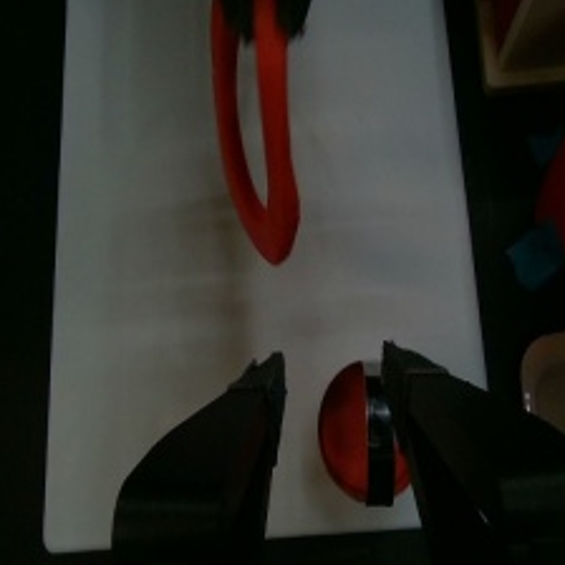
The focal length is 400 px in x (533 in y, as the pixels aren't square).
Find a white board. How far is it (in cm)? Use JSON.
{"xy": [162, 298], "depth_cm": 23.7}
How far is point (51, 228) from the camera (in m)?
0.252
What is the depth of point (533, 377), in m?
0.234
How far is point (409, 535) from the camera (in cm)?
21.9
